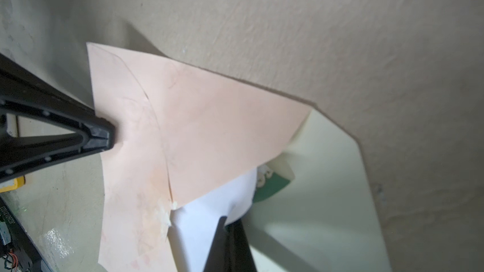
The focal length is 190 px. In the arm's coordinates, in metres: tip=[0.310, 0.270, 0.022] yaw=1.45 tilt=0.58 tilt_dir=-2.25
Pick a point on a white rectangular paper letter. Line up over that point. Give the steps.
White rectangular paper letter: pixel (195, 223)
Going straight down, the gripper lands at: (231, 223)
Offset right in the picture ≈ -0.020 m
Offset up in the picture ≈ -0.006 m
Picture right, in the arm's axes = (cos(yaw), sin(yaw)) = (cos(1.45), sin(1.45)) = (0.121, 0.993)
Picture up, in the arm's axes = (-sin(yaw), cos(yaw)) = (-0.993, 0.121)
Move = offset right × picture right + offset up × picture up = -0.020 × (0.121, 0.993) + (-0.006) × (-0.993, 0.121) = (0.004, -0.021) m
New position = tip + move = (0.310, 0.270) + (0.004, -0.021) = (0.314, 0.249) m
Length of the move = √(0.004² + (-0.021)²) = 0.021 m
Already lined up (within 0.02 m)? 0.021 ≥ 0.02, so no
